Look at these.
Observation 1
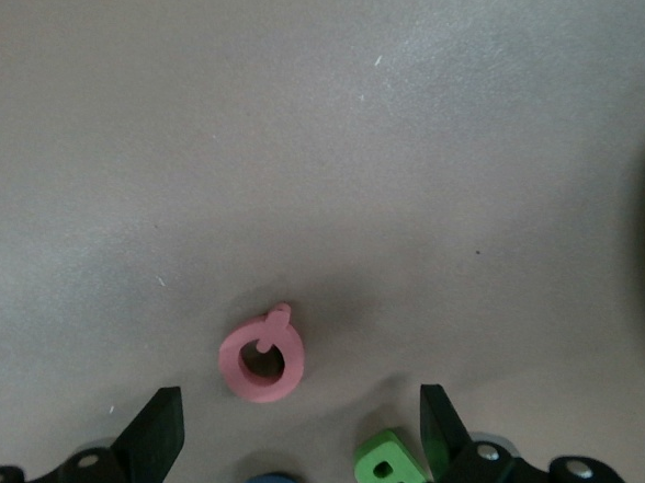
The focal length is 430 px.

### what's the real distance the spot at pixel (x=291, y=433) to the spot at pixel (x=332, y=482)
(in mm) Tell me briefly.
Around 28 mm, point to point.

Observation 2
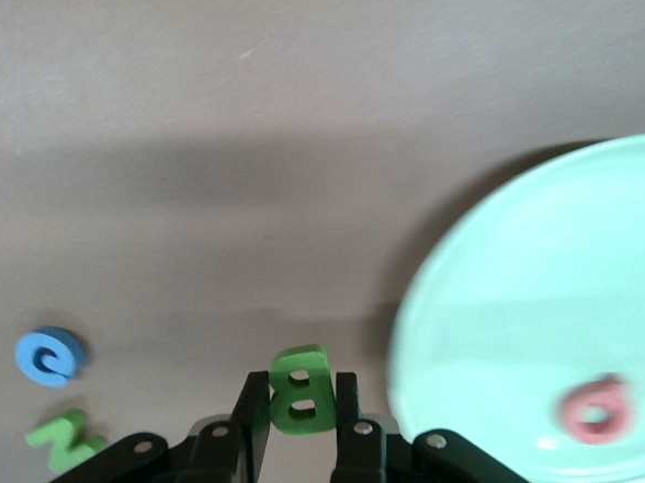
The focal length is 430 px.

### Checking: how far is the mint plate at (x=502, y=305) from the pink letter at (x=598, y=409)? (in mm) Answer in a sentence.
They're about 76 mm apart.

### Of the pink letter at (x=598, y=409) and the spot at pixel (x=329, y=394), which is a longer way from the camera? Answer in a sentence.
The pink letter at (x=598, y=409) is deeper.

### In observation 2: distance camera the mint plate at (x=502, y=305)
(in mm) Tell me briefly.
Roughly 196 mm from the viewpoint.

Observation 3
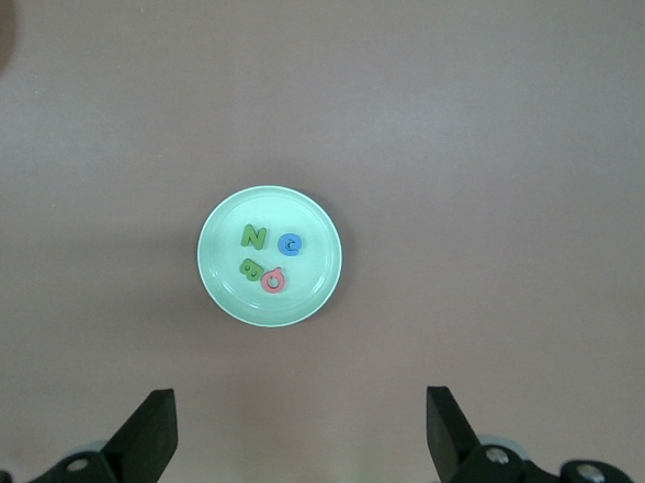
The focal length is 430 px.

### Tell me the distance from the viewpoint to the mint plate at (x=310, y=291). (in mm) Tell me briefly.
Approximately 608 mm.

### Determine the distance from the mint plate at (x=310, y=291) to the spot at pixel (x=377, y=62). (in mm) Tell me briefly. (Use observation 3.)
roughly 327 mm

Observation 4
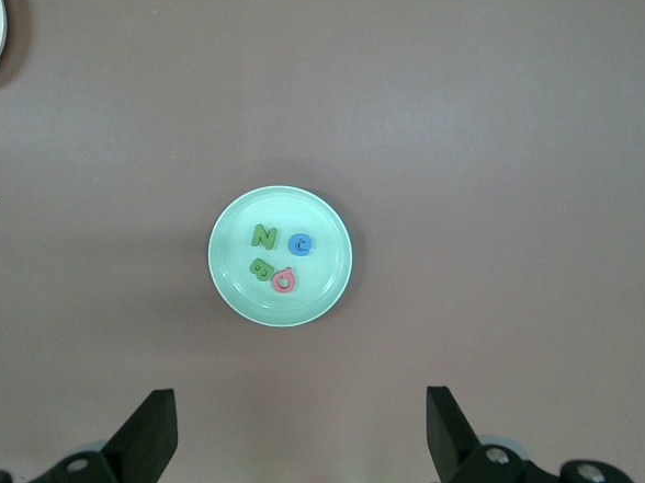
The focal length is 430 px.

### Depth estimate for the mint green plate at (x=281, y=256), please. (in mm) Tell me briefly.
605 mm.

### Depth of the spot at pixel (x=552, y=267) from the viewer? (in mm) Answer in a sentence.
It's about 593 mm away.

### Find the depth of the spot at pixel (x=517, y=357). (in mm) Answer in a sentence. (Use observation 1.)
It's roughly 167 mm from the lens.

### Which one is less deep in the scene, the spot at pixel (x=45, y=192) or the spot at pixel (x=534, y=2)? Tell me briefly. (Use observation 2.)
The spot at pixel (x=534, y=2).

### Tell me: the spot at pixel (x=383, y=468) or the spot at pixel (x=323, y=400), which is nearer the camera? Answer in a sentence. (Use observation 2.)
The spot at pixel (x=383, y=468) is the nearer one.

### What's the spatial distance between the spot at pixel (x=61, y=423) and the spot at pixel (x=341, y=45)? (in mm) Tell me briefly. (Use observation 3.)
699 mm or so.

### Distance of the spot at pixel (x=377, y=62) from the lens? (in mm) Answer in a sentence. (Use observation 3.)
The depth is 563 mm.

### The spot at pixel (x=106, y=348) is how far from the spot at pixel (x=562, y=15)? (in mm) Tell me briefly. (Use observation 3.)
791 mm or so.

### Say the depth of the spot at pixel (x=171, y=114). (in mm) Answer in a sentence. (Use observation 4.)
Its depth is about 585 mm.

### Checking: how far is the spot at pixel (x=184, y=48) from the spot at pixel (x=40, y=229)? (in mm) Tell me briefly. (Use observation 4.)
Estimated: 336 mm.

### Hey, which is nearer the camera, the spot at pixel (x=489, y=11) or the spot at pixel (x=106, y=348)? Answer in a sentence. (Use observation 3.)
The spot at pixel (x=489, y=11) is closest.

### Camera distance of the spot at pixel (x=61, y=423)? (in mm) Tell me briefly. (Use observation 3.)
658 mm.

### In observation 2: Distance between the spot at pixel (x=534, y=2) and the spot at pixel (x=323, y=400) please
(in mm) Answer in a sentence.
That's roughly 172 mm.

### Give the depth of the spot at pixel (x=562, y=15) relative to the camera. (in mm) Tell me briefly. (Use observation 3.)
547 mm from the camera.

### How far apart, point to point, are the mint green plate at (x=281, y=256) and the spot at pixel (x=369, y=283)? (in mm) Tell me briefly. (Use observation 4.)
~131 mm

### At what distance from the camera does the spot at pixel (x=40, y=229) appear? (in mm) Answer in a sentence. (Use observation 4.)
The depth is 620 mm.

